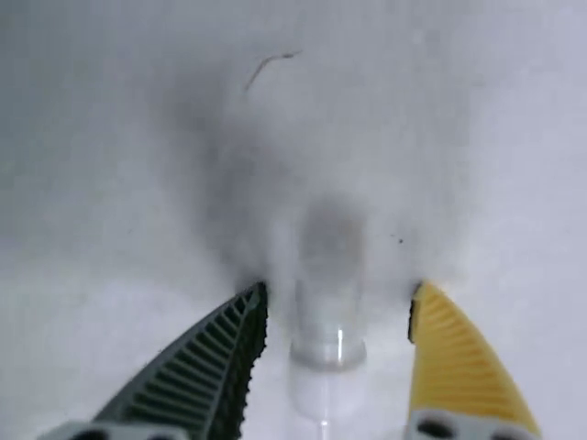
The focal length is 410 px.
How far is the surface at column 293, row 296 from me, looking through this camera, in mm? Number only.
131

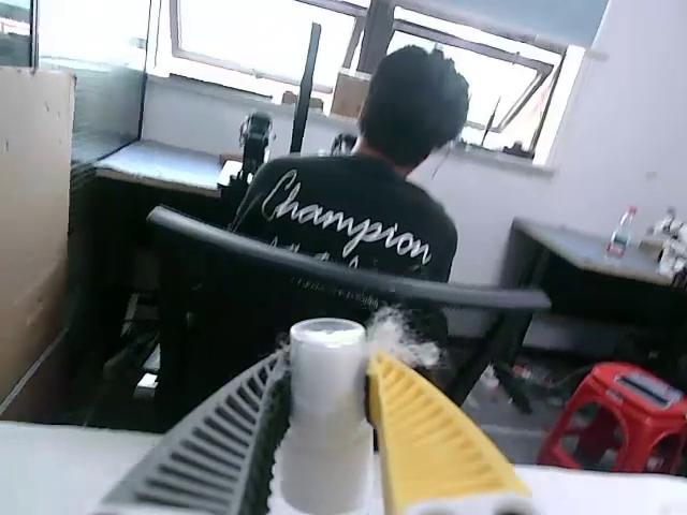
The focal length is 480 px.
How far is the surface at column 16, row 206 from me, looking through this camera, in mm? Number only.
1142

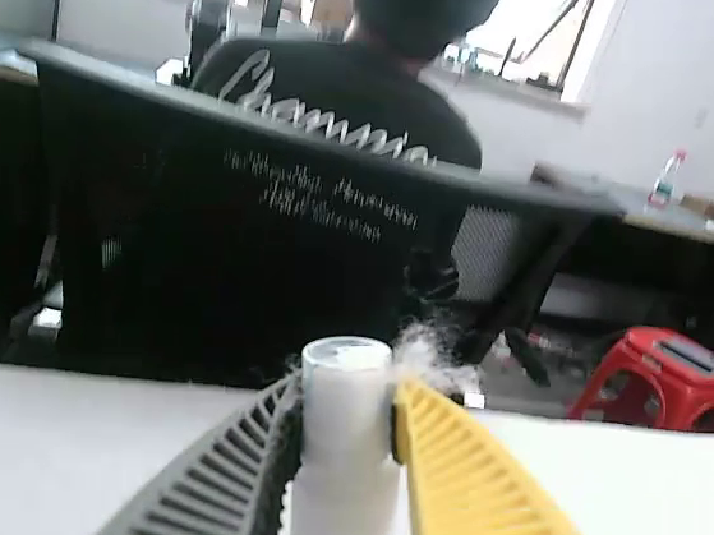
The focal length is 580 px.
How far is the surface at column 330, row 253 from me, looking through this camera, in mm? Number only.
546

